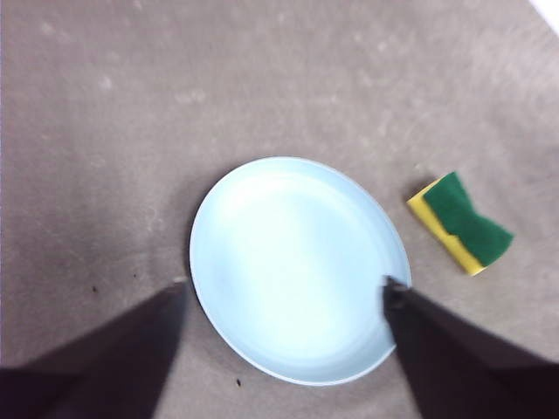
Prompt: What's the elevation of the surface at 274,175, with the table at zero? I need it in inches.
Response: 0.7 inches

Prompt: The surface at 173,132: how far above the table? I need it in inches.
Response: 0.0 inches

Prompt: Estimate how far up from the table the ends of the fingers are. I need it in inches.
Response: 7.6 inches

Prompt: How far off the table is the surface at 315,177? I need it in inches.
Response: 0.7 inches

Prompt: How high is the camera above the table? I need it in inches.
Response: 12.3 inches

